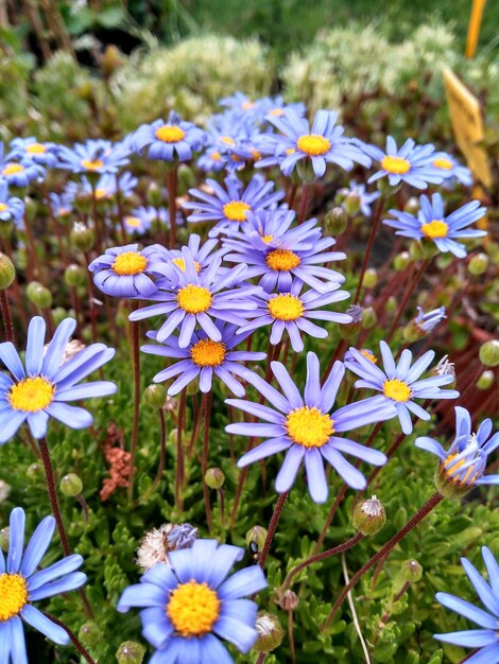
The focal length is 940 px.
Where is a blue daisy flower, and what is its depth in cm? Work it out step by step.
Location: (308, 429)
Endpoints: (227, 399), (384, 456)
Span in pixels = sqrt((384 - 227)^2 + (456 - 399)^2) = 167 px
True span: about 3.4 cm
Distance = focal length * true span / span in pixels = 940 * 3.4 / 167 = 19.1 cm
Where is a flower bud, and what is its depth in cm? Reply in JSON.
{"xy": [268, 632], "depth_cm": 18.6}
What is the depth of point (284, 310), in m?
0.218
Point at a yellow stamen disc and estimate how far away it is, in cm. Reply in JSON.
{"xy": [193, 609], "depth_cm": 16.9}
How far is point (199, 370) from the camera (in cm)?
20.9
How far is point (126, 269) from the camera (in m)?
0.213
